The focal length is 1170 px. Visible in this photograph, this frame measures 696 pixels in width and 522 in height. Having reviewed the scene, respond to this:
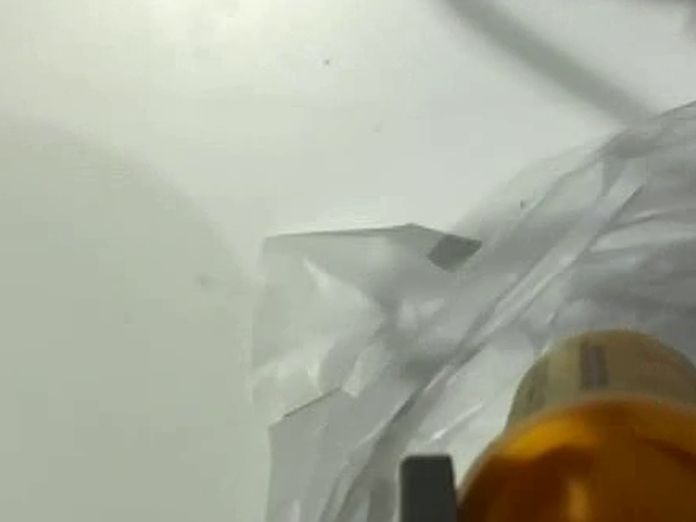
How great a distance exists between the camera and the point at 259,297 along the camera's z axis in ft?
1.15

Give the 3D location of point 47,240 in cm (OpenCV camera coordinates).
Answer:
(-8.9, -0.5, 35.4)

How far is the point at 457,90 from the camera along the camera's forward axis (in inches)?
12.82

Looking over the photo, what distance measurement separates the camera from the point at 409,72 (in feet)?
1.07

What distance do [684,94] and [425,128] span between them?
2.78 inches

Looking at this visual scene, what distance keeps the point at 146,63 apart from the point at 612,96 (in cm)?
12.9

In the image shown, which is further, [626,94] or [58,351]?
[58,351]

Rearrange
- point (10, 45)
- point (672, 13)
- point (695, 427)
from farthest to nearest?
point (10, 45) → point (672, 13) → point (695, 427)

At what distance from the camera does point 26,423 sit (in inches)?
14.60

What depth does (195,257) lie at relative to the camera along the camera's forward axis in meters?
0.35

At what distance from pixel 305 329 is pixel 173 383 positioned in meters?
0.05

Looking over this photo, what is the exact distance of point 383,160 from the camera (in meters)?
0.33

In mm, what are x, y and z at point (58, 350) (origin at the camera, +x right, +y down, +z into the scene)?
(-88, 28, 363)

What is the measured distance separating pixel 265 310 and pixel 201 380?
0.03 m

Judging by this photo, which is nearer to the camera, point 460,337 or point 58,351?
point 460,337

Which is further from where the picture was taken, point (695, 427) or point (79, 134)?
point (79, 134)

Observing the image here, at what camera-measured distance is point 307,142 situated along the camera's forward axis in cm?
33.6

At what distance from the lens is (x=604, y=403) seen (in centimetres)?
15.7

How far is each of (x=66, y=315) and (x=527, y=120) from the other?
0.491ft

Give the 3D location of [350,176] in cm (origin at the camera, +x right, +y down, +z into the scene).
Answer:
(0.1, -2.4, 33.6)

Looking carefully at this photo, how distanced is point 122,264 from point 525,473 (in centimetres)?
21.6

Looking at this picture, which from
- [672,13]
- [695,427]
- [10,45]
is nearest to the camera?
[695,427]

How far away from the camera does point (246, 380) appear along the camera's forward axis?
357 mm
